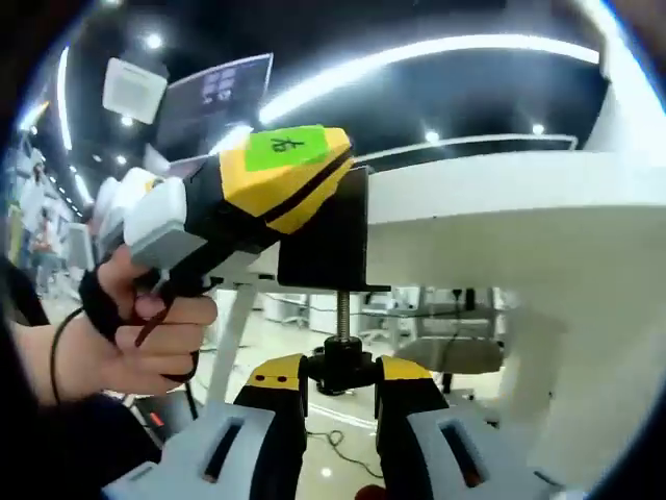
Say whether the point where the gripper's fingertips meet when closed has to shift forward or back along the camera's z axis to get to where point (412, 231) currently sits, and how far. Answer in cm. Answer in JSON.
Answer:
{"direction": "back", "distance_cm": 3.4}

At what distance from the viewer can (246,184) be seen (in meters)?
0.06

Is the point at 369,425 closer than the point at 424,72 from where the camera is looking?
Yes

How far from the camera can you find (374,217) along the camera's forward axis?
89 mm

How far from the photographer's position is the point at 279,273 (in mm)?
108

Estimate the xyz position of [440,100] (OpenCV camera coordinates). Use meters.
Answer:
(1.216, -1.882, 2.104)

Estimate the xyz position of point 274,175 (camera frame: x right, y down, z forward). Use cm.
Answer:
(-2.3, -2.4, 6.7)

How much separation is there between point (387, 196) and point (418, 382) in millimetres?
77

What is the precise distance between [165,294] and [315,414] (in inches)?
49.20

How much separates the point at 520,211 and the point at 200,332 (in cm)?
17.0

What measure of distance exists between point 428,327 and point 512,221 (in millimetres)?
1286

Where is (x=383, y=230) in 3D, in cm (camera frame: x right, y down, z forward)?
(1.7, -0.8, 9.5)

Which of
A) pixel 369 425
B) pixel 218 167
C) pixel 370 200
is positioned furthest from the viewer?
pixel 369 425

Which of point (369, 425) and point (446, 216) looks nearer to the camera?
point (446, 216)

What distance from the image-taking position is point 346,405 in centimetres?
108.1

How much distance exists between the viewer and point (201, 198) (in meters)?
0.07

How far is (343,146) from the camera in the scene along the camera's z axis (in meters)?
0.08

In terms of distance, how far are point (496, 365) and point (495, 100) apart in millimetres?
2917

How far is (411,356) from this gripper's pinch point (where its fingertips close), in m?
0.90

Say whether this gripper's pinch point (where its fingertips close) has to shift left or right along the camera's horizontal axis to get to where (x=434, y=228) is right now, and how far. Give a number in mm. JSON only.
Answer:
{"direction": "right", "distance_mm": 27}

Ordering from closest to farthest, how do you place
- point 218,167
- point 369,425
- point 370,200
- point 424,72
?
point 218,167
point 370,200
point 369,425
point 424,72

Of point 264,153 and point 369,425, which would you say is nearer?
point 264,153

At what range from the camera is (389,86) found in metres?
2.07

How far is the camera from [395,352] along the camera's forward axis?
0.94 m

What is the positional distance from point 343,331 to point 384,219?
0.06m

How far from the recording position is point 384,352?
2.47 metres

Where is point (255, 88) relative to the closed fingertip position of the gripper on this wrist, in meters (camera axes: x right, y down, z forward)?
(-0.361, -0.697, 0.517)
